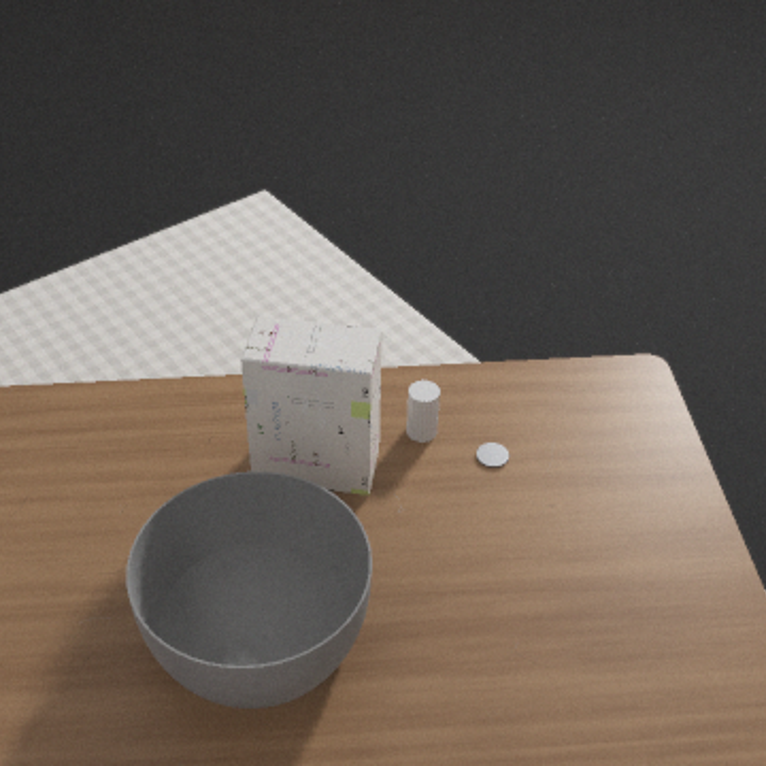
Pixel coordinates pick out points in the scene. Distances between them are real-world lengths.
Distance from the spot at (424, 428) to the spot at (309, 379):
99mm
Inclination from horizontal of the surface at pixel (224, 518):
78°
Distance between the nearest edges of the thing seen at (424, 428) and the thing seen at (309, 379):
20mm
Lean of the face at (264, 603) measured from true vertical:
90°
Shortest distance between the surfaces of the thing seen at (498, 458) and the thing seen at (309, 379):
54mm
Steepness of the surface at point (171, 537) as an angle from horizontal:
82°
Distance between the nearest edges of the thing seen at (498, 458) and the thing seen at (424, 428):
25mm
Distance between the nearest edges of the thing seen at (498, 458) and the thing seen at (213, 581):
107mm
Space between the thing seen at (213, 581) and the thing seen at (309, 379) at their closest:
35mm
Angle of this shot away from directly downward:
47°
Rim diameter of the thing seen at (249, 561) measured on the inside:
108mm
